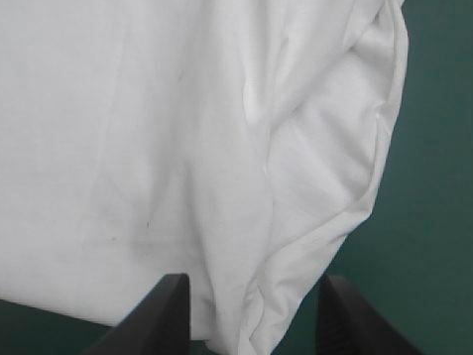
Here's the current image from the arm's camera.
The gripper tips — how far from the white T-shirt located at 142,124?
Around 0.174 m.
